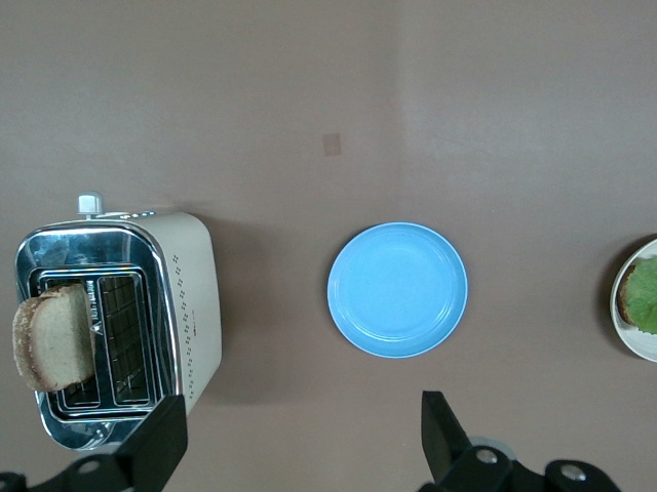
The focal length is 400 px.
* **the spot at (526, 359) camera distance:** 603 mm
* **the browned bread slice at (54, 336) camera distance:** 379 mm
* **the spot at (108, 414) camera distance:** 416 mm
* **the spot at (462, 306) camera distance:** 568 mm
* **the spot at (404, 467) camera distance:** 630 mm
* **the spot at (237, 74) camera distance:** 533 mm
